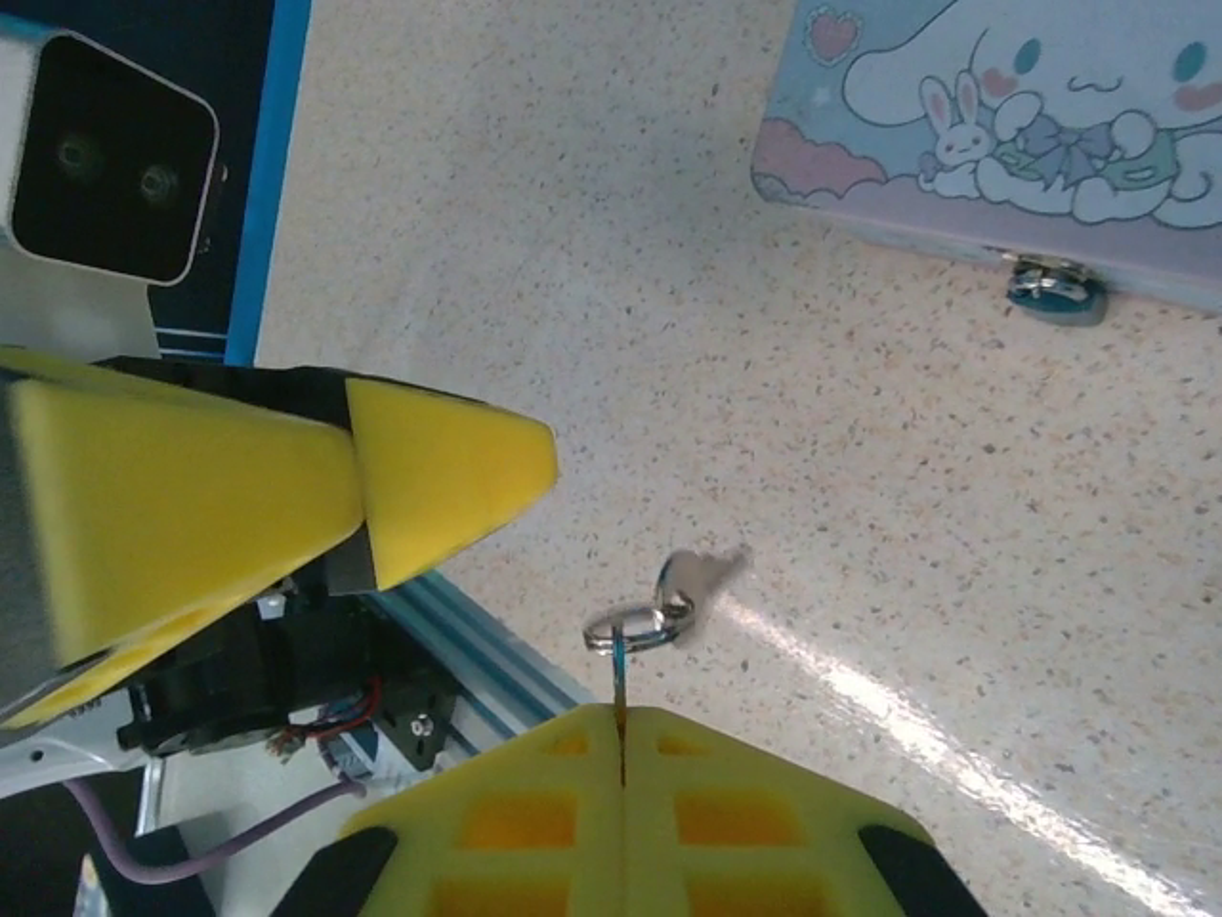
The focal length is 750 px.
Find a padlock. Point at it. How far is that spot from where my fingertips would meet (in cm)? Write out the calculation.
Where the fingertips would meet: pixel (624, 744), depth ≈ 9.3 cm
Padlock: pixel (1058, 291), depth ≈ 21.5 cm
Ahead = object depth - fingertip depth = 21.5 - 9.3 = 12.2 cm
Right of the fingertips ≈ 12.8 cm
Down from the fingertips ≈ -8.5 cm
Distance = √(ahead² + right² + down²) = √(12.2² + 12.8² + (-8.5)²) = 19.6 cm
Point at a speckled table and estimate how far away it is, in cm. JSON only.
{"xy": [573, 230], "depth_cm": 39.0}
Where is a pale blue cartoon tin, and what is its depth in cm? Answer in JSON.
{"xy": [993, 115], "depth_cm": 19.2}
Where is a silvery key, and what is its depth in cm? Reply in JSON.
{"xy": [697, 579], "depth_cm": 34.5}
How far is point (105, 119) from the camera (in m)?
0.150
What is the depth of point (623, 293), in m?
0.369
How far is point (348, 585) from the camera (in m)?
0.202
